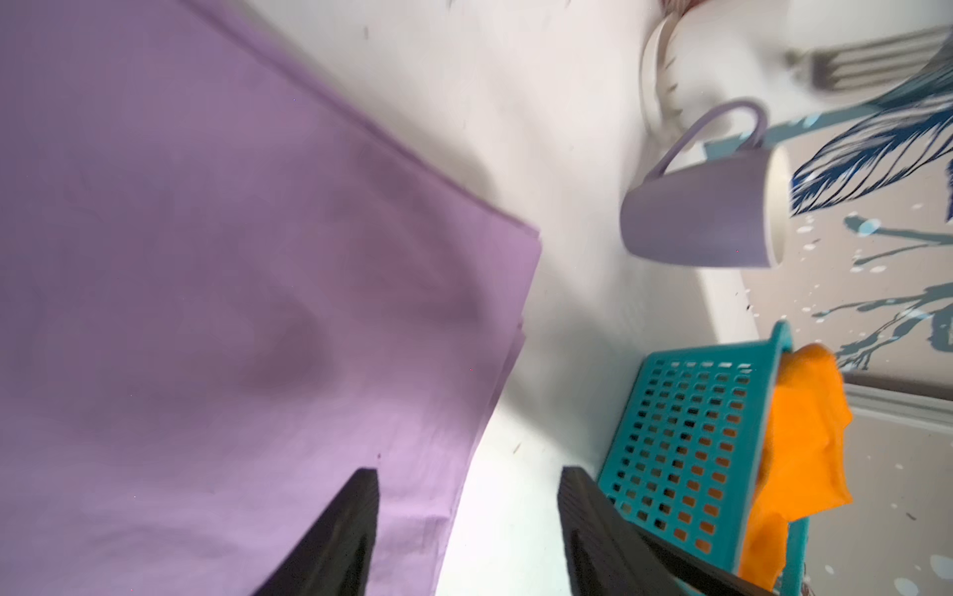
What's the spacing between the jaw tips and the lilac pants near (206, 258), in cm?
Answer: Around 11.4 centimetres, I'd say.
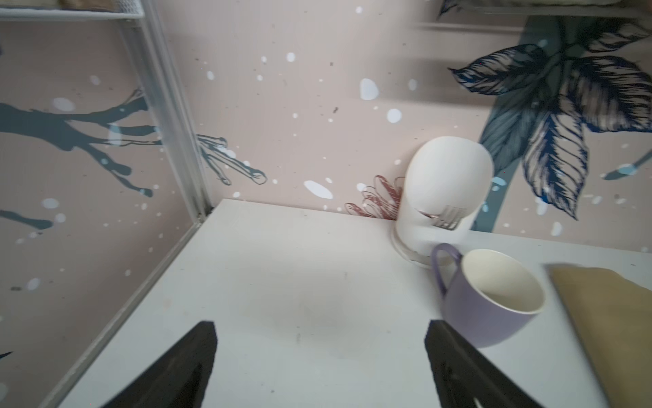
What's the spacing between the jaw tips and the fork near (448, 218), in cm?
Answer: Around 24.5 centimetres, I'd say.
